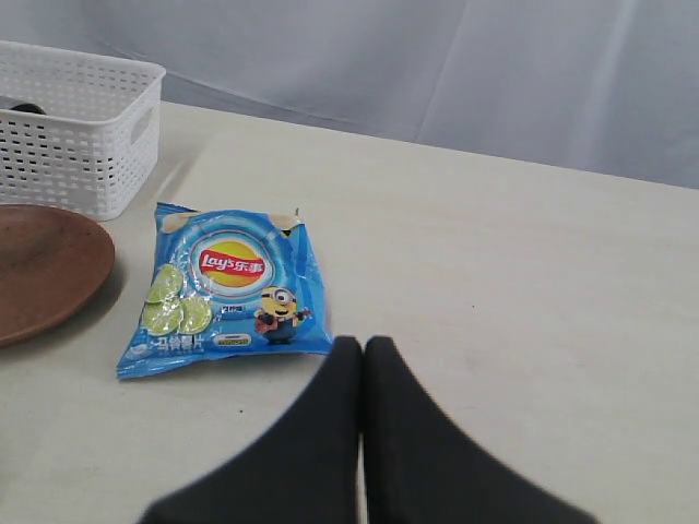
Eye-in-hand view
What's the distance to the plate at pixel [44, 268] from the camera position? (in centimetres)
Approximately 38.5 centimetres.
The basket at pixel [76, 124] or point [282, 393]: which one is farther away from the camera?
The basket at pixel [76, 124], I'd say.
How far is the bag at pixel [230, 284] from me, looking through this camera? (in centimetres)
It's about 35.3 centimetres away.
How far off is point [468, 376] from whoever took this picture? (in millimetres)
371 millimetres from the camera.
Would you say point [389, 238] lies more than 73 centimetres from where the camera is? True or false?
False
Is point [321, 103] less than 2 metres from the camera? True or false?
True
